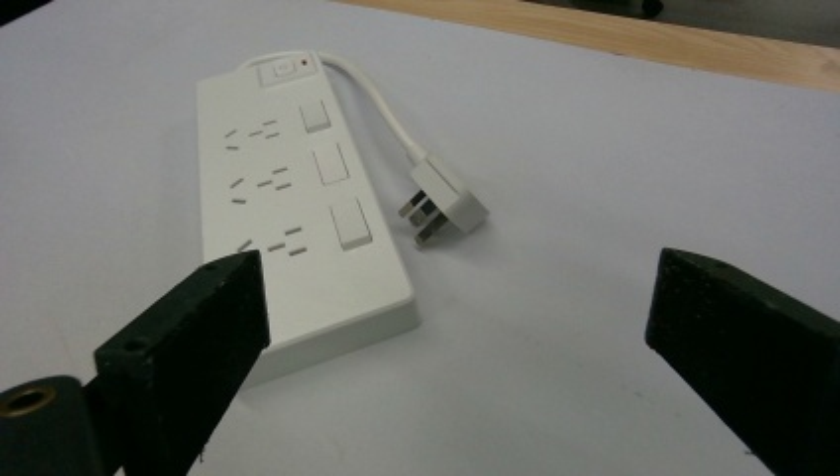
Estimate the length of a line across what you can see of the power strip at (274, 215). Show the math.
Real size: about 8.3 cm
Edge pixels: (204, 240), (369, 184)
Apparent size = sqrt((369 - 204)^2 + (240 - 184)^2) = 174 px
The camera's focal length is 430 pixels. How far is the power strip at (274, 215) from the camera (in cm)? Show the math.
Depth = focal length * real size / apparent size = 430 * 8.3 / 174 = 20.5 cm
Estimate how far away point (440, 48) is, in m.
0.332
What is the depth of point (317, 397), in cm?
17.8
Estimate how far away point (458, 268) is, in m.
0.211
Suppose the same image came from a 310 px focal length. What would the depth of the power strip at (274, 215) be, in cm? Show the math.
Depth = focal length * real size / apparent size = 310 * 8.3 / 174 = 14.8 cm
